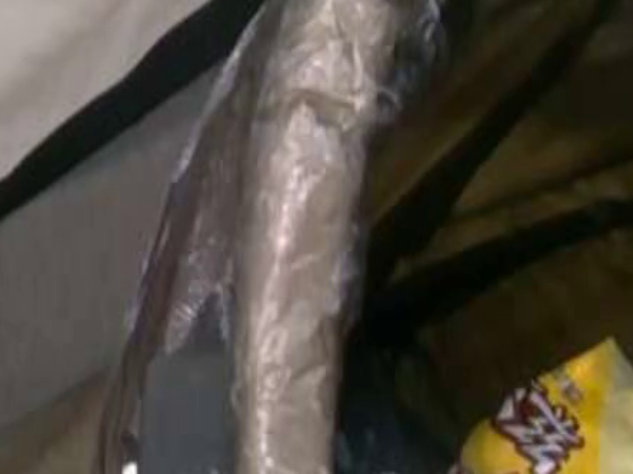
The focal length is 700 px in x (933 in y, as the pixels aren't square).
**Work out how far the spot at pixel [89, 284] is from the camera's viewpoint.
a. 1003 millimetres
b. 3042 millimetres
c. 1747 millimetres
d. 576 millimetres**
d

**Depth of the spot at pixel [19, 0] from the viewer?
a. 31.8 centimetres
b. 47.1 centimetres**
a

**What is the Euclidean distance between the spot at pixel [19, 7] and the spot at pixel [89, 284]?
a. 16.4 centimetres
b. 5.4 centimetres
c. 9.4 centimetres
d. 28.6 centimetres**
d

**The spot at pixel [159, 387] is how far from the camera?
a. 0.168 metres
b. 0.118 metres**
b

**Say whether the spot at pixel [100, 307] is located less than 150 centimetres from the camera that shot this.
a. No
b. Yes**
b

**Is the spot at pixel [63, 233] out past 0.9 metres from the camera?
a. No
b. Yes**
a

